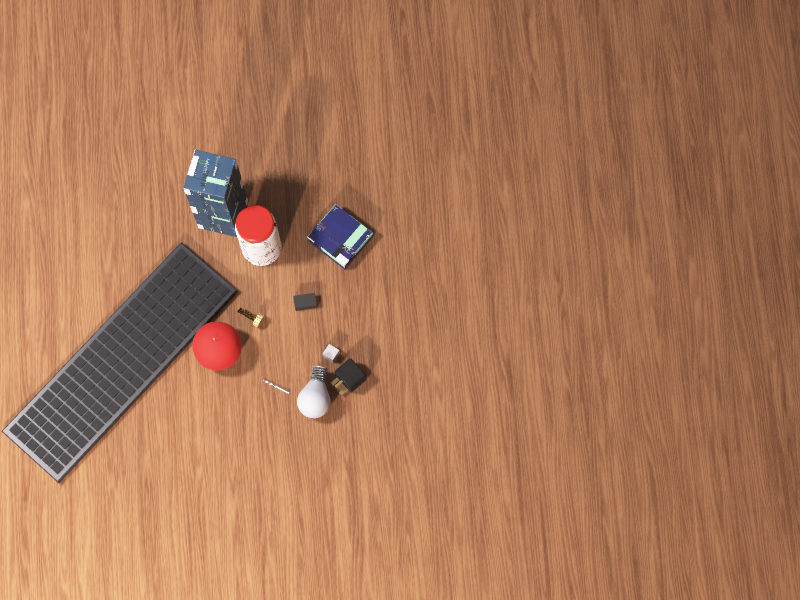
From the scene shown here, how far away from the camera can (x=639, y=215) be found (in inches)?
130.54

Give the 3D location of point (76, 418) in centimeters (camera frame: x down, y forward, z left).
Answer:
(19.5, 322.0, 53.3)

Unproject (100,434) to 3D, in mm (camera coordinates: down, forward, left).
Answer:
(221, 3215, 493)

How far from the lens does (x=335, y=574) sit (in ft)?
10.361

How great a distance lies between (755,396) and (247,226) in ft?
2.890

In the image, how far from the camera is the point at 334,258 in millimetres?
3281

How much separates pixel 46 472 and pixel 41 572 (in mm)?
163

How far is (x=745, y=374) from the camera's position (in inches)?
127.39

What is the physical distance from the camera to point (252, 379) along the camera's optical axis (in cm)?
325.0

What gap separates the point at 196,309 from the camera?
3.269 metres

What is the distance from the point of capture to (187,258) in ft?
10.803

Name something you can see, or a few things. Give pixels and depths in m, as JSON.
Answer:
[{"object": "box", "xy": [340, 236], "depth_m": 3.289}, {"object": "jar", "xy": [258, 235], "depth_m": 3.177}]

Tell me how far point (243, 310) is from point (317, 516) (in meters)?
0.368

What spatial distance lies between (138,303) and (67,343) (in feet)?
0.448

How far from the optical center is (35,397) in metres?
3.235
